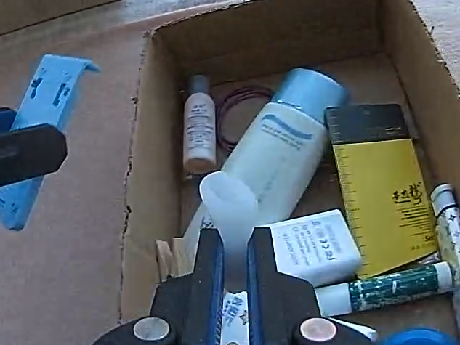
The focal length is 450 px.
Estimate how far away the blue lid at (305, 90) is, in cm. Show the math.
Real span ≈ 3.8 cm
Endpoints: (283, 81), (340, 106)
Span in pixels = √((340 − 283)² + (106 − 81)²) = 62 px
Depth = focal length × real span / span in pixels = 450 × 3.8 / 62 = 27.6 cm
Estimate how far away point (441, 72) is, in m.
0.22
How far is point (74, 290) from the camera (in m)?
0.27
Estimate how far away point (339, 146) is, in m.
0.24
